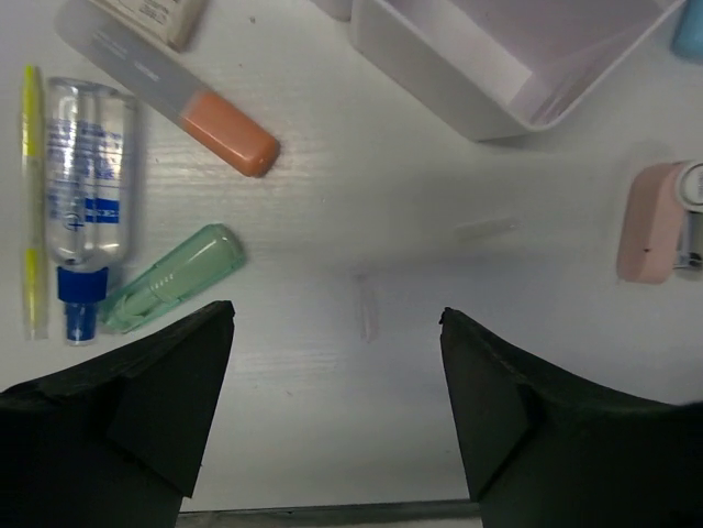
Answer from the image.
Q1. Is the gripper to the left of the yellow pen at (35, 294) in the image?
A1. no

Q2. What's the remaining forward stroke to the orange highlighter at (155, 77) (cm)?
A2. 11.8cm

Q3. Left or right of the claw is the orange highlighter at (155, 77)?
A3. left

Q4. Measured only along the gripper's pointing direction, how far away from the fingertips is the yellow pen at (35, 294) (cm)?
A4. 5.4cm

